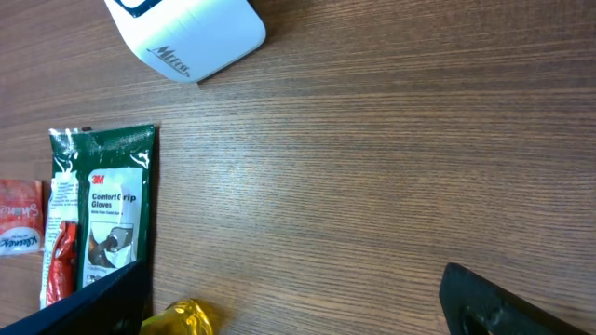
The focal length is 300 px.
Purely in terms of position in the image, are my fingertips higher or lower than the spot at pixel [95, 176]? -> lower
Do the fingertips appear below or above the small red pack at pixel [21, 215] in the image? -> below
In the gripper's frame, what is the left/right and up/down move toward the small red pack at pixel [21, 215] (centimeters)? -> 27.1 left, then 9.5 down
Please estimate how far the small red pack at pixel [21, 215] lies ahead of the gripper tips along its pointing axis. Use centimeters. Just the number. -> 17.5
